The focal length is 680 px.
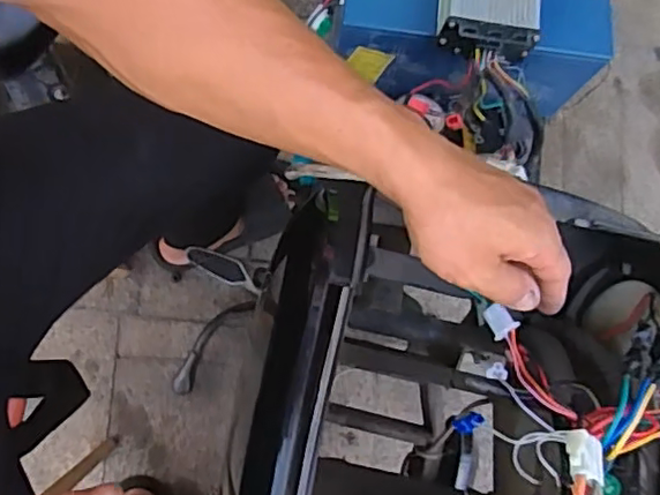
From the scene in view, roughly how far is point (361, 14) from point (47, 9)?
0.409 meters

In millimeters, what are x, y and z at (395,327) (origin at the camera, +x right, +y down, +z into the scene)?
(75, 94, 828)

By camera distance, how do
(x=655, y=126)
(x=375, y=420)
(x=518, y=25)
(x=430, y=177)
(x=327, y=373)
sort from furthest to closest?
1. (x=655, y=126)
2. (x=375, y=420)
3. (x=518, y=25)
4. (x=327, y=373)
5. (x=430, y=177)

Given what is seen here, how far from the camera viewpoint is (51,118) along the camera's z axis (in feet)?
1.796

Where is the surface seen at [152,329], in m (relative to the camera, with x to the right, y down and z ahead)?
(-0.271, 0.125, 1.023)

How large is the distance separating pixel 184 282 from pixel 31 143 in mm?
526

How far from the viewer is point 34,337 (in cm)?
52.5

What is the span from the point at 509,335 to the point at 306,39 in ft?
0.779

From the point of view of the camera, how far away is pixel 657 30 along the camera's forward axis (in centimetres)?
115.8

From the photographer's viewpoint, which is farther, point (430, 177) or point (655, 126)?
point (655, 126)

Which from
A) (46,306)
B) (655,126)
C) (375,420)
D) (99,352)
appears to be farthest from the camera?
(655,126)

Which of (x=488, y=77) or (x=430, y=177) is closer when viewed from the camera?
(x=430, y=177)

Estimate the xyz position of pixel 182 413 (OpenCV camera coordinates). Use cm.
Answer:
(-22.1, 24.6, 100.8)

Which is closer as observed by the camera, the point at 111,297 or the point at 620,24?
the point at 111,297

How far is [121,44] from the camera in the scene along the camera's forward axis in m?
0.323

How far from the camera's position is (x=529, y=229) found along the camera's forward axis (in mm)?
375

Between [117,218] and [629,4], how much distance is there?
991 mm

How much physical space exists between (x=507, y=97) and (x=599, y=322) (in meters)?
0.212

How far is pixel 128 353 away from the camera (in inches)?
39.96

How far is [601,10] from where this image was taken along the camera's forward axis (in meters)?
0.678

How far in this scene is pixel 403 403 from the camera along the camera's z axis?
1.050 metres

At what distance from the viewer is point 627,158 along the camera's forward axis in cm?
114.0

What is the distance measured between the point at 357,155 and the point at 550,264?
0.422 feet
